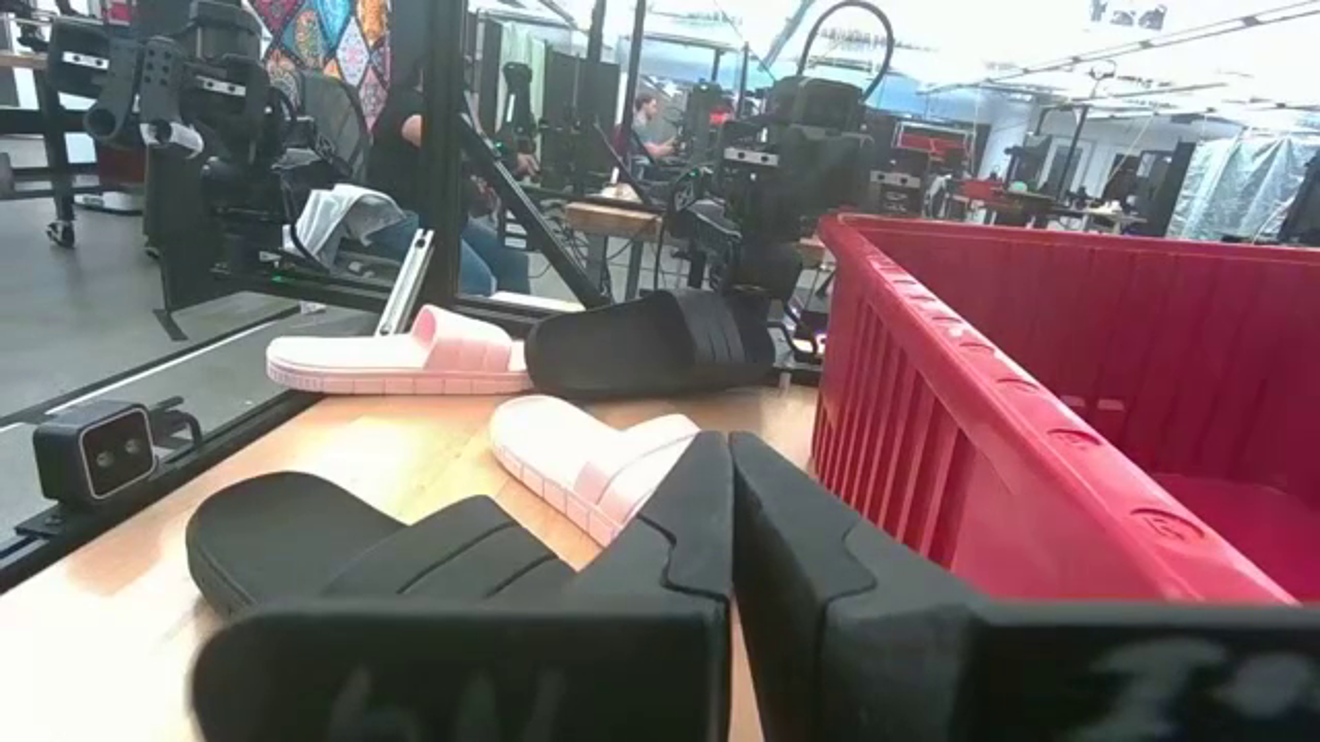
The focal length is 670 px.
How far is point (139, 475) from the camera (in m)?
0.392
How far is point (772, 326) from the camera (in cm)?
76.7
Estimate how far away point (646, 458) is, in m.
0.415
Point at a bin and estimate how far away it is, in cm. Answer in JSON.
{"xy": [1065, 433], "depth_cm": 13.7}
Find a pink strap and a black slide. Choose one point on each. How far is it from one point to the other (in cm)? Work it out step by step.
Pink strap: pixel (469, 343), depth ≈ 60.5 cm
Black slide: pixel (681, 341), depth ≈ 64.6 cm
Difference across the image ≈ 19.3 cm
Depth difference = 64.6 - 60.5 = 4.1 cm
Total distance = √(difference across the image² + depth difference²) = √(19.3² + 4.1²) = 19.7 cm
